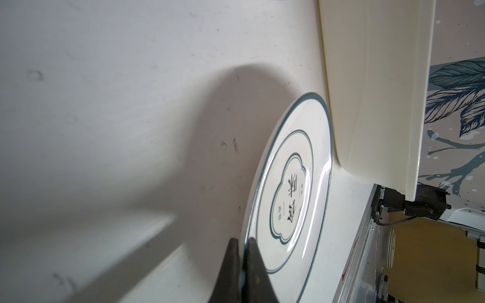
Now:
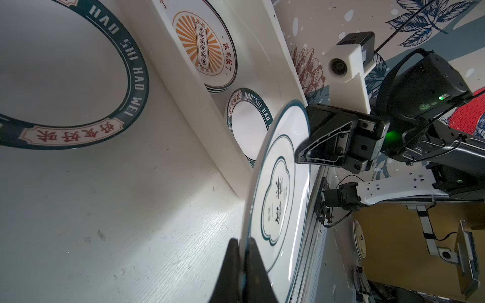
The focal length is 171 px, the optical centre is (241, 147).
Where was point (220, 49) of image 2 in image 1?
out of view
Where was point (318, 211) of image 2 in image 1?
[375, 207]
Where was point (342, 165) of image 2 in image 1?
moved
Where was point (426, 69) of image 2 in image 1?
moved
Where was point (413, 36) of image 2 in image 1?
out of view
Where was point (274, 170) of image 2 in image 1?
moved
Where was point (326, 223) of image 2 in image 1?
[376, 223]
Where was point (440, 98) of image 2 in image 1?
moved
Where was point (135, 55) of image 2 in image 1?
out of view
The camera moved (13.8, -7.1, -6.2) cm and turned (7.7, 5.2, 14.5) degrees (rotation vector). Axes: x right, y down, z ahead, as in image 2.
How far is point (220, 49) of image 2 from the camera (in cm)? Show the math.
Match in image 1: out of view, so can't triangulate
Depth by eye ≈ 36.3 cm
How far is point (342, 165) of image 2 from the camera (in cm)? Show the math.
Match in image 1: it moved, so can't triangulate
Depth by eye ≈ 22.8 cm
